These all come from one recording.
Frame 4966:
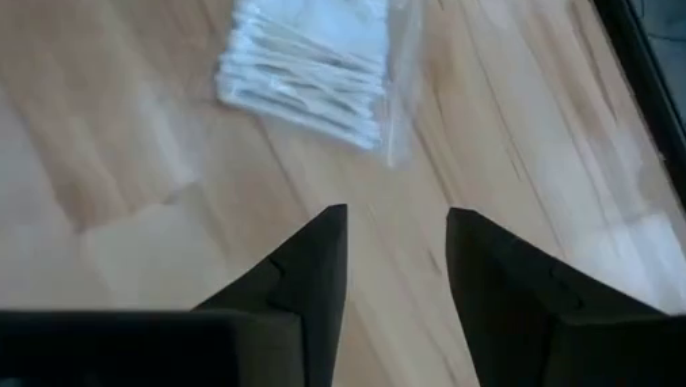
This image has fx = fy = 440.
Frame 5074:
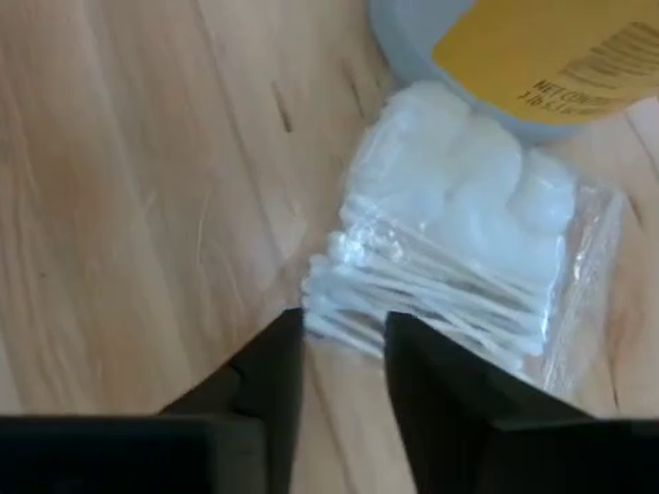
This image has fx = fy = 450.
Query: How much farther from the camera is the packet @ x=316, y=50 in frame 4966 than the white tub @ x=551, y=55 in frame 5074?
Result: 3.3 in
